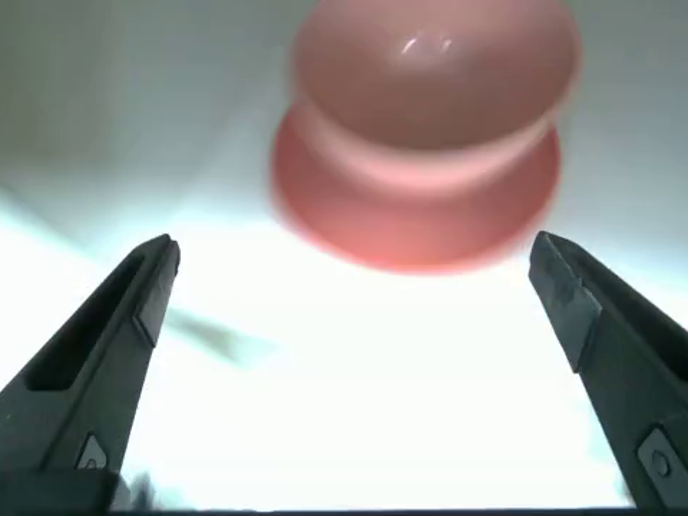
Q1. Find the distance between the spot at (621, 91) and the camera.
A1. around 27.7 centimetres

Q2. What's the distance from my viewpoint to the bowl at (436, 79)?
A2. around 28.5 centimetres

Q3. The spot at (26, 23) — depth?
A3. around 35.0 centimetres

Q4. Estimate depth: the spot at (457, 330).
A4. around 23.9 centimetres

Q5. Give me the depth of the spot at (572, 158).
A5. around 26.4 centimetres

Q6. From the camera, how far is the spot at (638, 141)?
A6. around 26.3 centimetres

